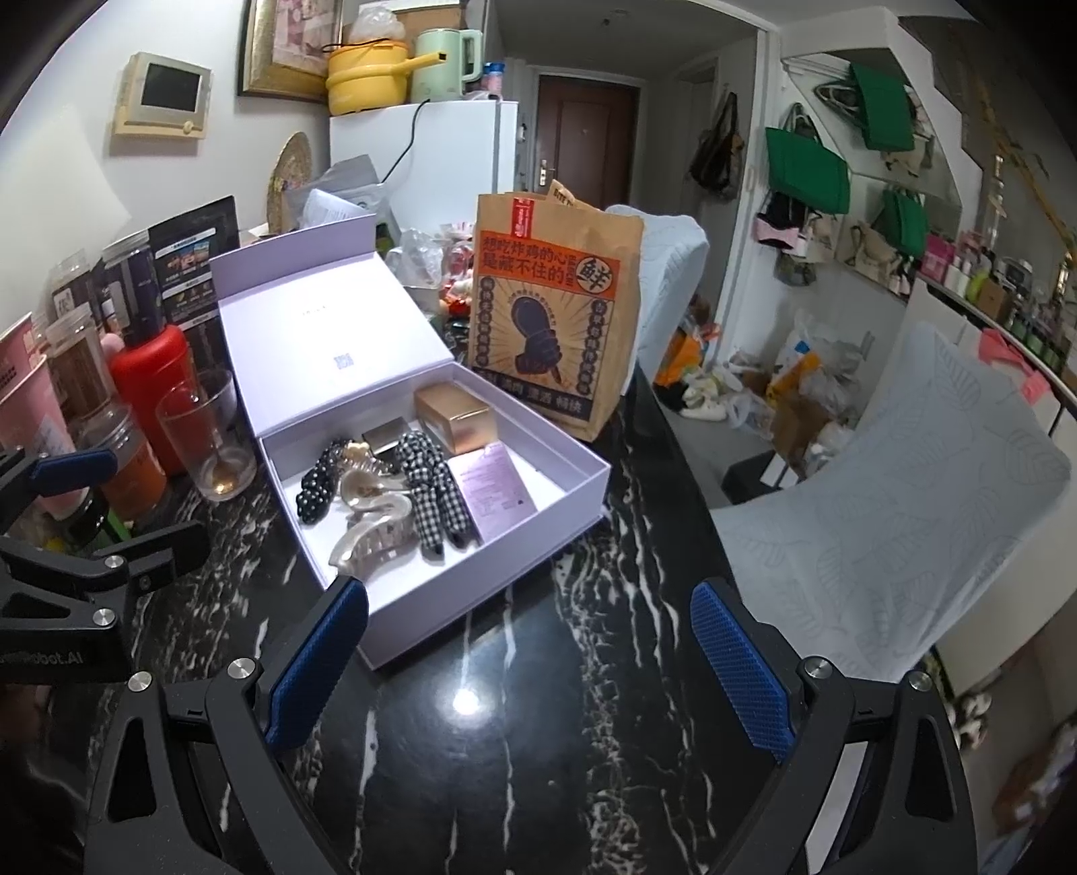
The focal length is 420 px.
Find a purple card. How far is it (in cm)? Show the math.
Location: (499, 503)
Edges: (465, 501), (520, 477)
Size in pixels = √((520 − 465)² + (501 − 477)²) = 60 px
True size ≈ 4.8 cm
Distance = focal length × true size / size in pixels = 420 × 4.8 / 60 = 33.6 cm
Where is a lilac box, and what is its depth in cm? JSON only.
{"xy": [330, 347], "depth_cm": 38.4}
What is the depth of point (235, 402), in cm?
31.3
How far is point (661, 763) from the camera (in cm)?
19.4
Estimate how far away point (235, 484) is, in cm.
32.8
